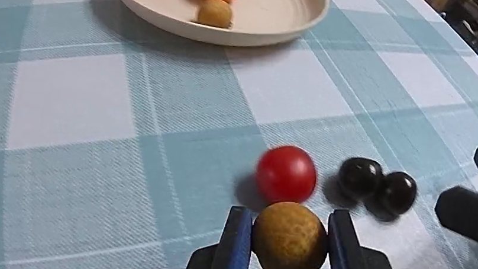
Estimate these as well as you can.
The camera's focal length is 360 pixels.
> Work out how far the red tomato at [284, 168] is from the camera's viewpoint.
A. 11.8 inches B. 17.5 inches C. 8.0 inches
C
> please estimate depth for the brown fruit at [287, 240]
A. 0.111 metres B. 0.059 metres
A
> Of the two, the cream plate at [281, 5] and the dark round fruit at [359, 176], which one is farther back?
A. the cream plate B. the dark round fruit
A
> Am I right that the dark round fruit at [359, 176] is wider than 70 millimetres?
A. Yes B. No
B
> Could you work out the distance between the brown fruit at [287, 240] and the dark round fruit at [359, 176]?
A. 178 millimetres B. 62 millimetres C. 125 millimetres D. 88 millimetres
C
